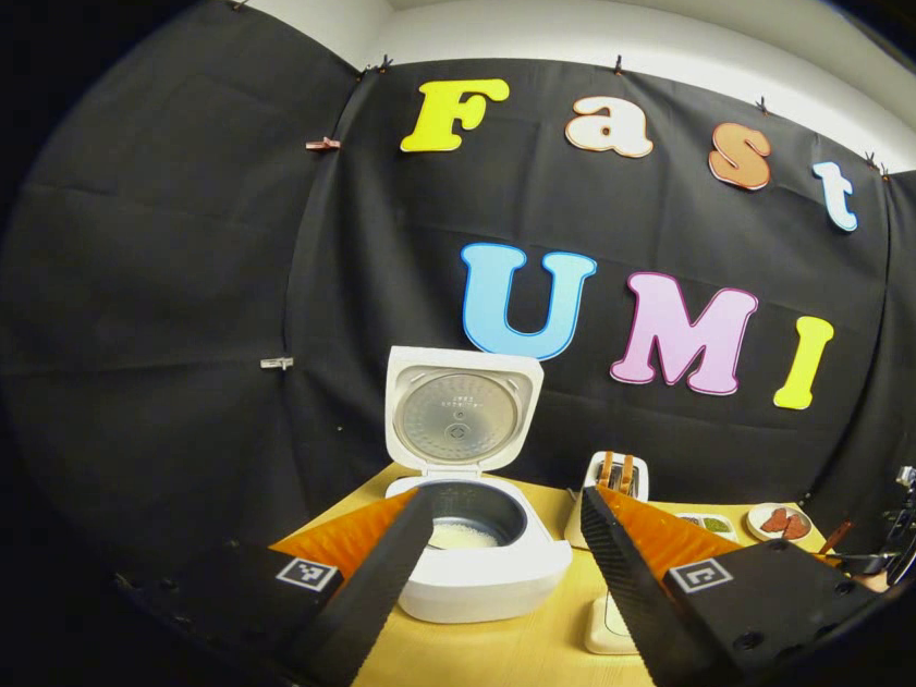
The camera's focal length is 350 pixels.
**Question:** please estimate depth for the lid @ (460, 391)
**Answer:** I'd say 52.1 centimetres.

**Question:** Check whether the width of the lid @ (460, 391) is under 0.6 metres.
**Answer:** Yes

